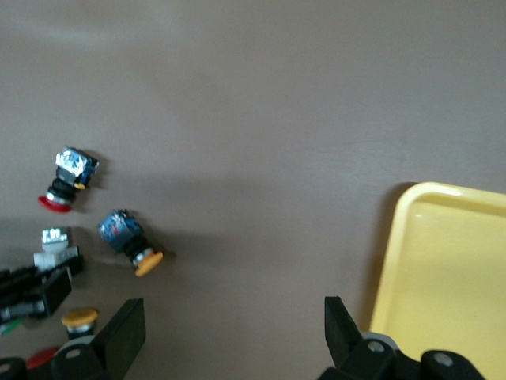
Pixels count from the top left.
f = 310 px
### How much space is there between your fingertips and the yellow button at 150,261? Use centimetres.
Approximately 22.6 centimetres.

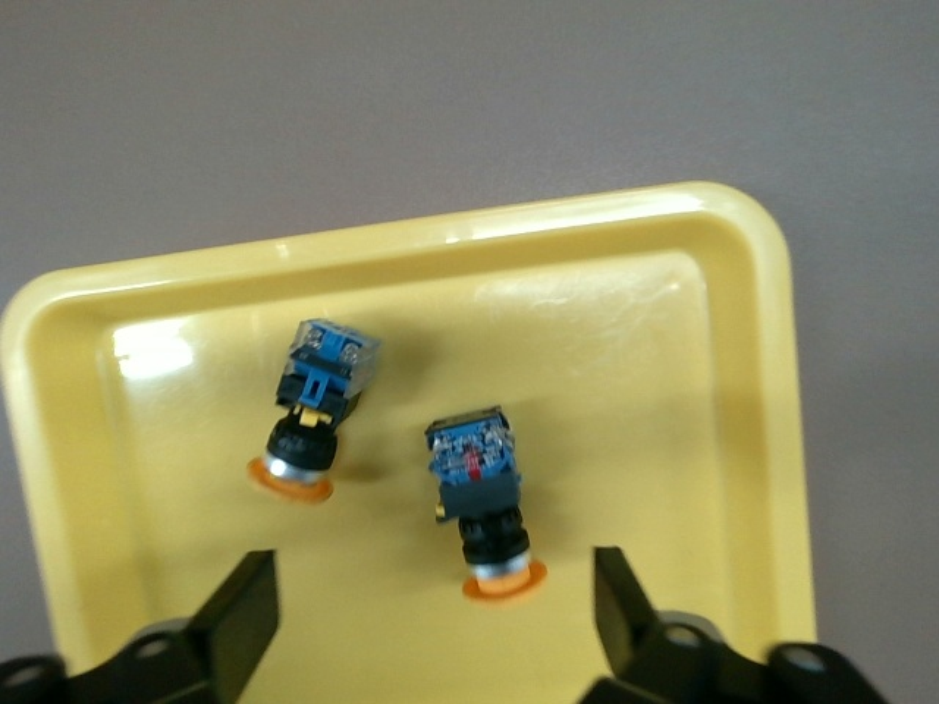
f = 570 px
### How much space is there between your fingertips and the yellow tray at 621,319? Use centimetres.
Approximately 14.0 centimetres.

